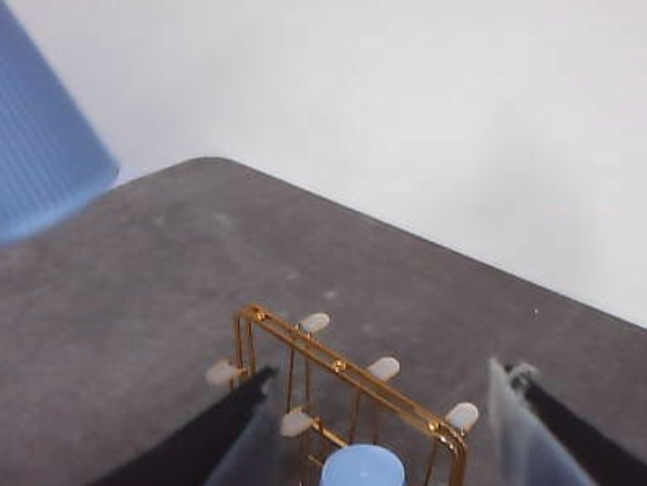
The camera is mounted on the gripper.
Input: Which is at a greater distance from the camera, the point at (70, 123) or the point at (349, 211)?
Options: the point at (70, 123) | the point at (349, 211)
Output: the point at (349, 211)
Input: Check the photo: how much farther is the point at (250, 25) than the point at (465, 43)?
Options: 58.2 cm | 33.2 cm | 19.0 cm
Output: 19.0 cm
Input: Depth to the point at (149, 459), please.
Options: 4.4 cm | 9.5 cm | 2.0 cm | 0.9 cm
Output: 9.5 cm
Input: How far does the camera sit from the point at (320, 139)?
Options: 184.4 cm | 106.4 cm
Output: 106.4 cm
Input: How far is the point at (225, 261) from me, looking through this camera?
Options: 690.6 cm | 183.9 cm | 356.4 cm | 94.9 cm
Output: 94.9 cm
